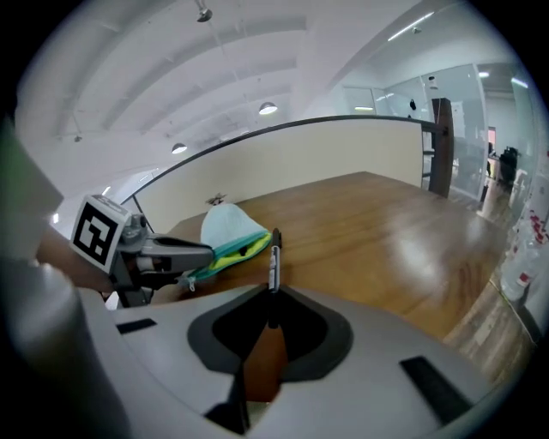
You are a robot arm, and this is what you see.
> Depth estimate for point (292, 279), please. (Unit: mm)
163 mm
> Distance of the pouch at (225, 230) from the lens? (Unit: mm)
257 mm
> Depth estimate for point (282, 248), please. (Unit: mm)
226 mm
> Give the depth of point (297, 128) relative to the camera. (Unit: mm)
467 mm
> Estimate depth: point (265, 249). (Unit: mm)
233 mm
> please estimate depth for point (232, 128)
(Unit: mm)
3563 mm
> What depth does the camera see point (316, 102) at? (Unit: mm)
2630 mm
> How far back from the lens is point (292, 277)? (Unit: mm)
167 mm
